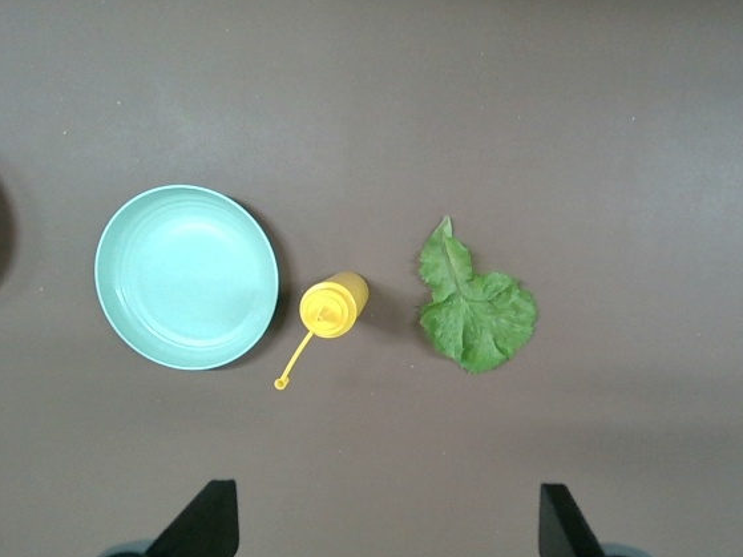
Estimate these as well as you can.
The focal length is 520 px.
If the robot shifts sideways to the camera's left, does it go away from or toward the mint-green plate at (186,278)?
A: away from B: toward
B
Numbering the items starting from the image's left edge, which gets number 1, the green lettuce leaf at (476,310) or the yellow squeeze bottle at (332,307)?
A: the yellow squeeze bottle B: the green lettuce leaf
A
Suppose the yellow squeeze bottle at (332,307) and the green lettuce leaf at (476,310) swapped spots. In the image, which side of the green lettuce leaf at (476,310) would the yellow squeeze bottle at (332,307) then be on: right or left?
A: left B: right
B
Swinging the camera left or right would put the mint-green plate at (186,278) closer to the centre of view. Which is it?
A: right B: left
B
